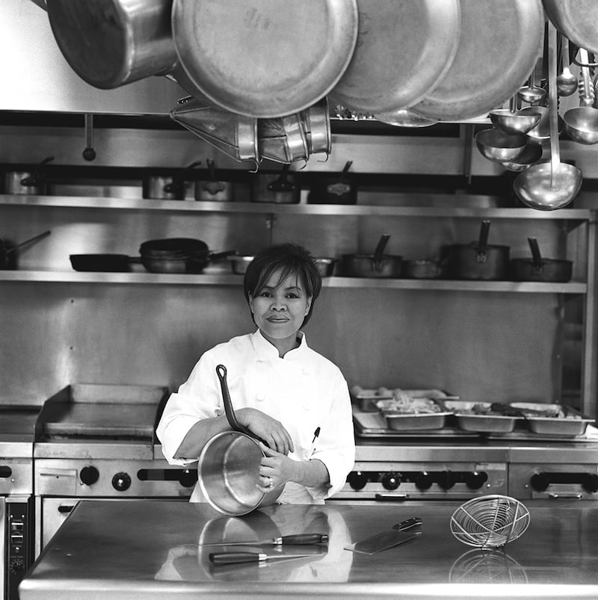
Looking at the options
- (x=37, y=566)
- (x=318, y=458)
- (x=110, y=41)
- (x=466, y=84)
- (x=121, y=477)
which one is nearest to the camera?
(x=110, y=41)

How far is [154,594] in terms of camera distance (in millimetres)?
1652

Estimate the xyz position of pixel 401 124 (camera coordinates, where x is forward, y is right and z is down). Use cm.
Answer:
(181, 22, -38)

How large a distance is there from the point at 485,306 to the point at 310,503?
2140 millimetres

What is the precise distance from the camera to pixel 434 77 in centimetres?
132

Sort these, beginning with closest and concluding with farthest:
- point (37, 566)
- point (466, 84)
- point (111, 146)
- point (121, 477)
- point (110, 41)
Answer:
point (110, 41), point (466, 84), point (37, 566), point (121, 477), point (111, 146)

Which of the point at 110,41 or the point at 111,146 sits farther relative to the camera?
the point at 111,146

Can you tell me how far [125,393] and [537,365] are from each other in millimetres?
2132

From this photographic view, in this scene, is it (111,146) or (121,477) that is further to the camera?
(111,146)

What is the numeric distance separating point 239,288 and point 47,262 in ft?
3.21

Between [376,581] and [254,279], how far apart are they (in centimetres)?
129

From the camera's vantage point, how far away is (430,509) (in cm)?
229

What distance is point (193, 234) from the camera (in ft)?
13.9

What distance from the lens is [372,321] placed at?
4.32 meters

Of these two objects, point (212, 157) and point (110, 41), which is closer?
point (110, 41)

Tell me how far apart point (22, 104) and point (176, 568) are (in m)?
1.69

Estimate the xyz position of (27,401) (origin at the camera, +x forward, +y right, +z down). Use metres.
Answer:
(4.21, -1.38, 0.51)

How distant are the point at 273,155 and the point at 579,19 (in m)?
0.62

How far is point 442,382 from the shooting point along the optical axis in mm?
4332

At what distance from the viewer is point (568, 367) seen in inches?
170

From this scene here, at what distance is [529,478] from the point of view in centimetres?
352

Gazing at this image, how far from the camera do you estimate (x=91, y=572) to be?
173 cm

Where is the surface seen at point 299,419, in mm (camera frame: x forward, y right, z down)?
(2752, 1, 396)
